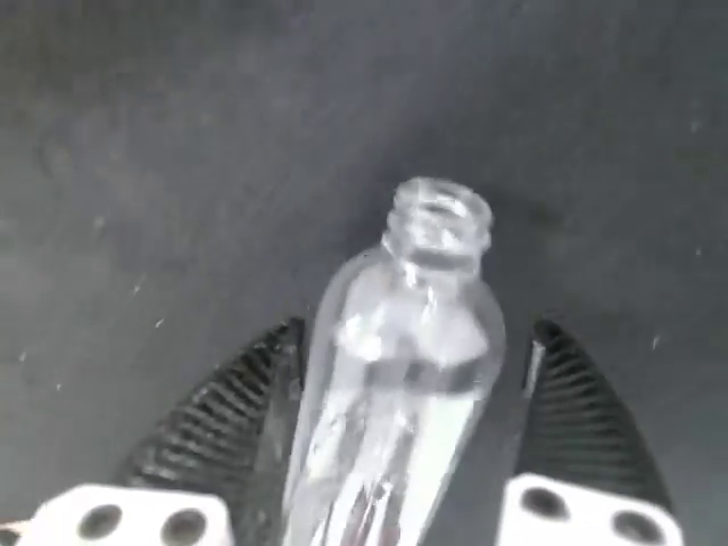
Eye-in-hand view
Prompt: The spot at pixel (489, 115) to the spot at pixel (118, 196), how far?
1: 9 centimeters
2: 17 centimeters
Response: 1

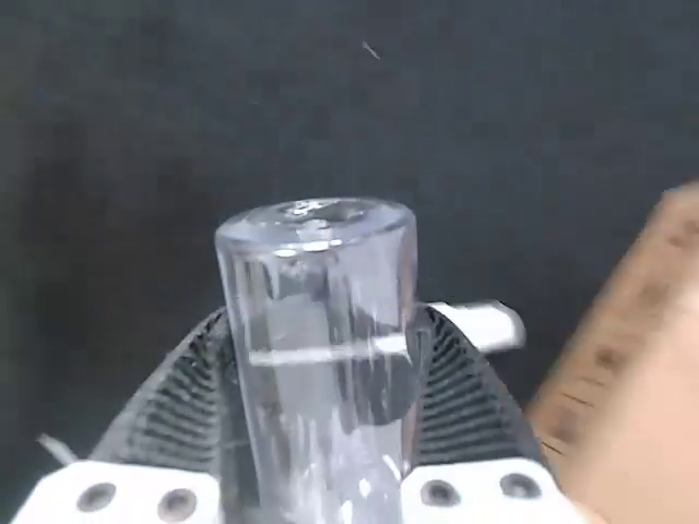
Prompt: The spot at pixel (70, 91) to the spot at pixel (684, 66), how far?
1: 28 centimeters
2: 46 centimeters
Response: 1

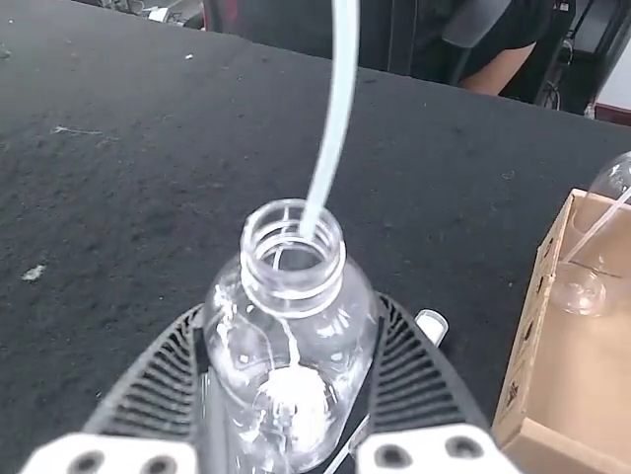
Prompt: The spot at pixel (382, 266) to the spot at pixel (225, 405), how far?
1: 9 centimeters
2: 29 centimeters
3: 16 centimeters
4: 5 centimeters
Response: 3

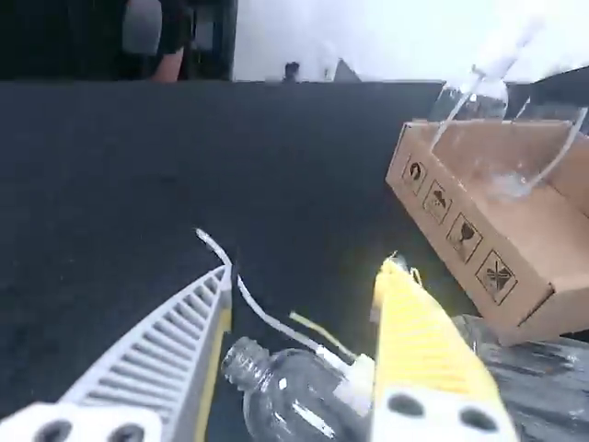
Prompt: The spot at pixel (385, 426) to the spot at pixel (380, 122), how far?
1: 67 centimeters
2: 200 centimeters
3: 116 centimeters
4: 39 centimeters
Response: 4

